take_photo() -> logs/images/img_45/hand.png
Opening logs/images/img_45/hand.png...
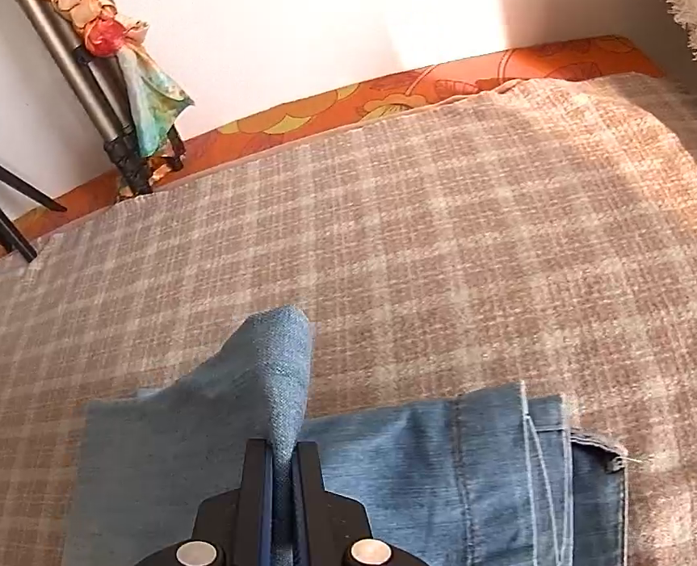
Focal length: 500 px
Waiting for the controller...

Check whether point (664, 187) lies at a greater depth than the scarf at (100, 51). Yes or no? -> no
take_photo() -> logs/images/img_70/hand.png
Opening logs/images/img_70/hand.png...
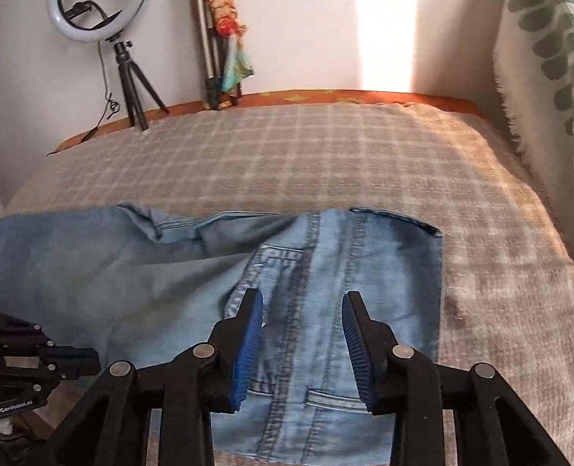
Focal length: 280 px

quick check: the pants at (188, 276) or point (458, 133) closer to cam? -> pants at (188, 276)
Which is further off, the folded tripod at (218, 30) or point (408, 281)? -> folded tripod at (218, 30)
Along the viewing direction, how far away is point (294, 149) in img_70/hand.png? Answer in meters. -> 0.376
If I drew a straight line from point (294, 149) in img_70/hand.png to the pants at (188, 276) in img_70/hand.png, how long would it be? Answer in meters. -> 0.230
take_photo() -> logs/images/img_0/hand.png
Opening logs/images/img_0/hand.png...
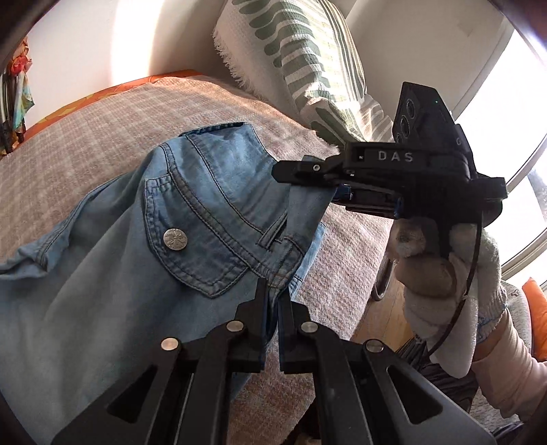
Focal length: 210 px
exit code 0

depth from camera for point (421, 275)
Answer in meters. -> 0.111
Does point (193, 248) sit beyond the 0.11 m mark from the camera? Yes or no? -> yes
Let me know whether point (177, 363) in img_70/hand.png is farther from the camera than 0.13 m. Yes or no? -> no
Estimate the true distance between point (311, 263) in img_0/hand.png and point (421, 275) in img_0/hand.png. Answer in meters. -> 0.114
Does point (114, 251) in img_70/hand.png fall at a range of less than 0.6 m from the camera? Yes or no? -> yes
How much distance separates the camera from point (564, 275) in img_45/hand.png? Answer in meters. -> 0.276
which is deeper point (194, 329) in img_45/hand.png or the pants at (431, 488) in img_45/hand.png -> point (194, 329) in img_45/hand.png
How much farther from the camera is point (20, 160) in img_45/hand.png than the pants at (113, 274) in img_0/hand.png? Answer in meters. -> 0.392
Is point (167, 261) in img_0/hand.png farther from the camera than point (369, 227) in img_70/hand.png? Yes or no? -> no
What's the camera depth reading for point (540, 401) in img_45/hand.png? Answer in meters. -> 0.185
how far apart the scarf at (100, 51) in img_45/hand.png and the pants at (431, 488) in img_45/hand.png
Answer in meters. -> 0.407
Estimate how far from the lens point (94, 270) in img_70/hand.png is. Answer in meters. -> 0.280
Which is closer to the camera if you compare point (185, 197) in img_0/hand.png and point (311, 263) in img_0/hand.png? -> point (185, 197) in img_0/hand.png
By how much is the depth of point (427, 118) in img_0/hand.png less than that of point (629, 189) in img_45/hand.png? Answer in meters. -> 0.201
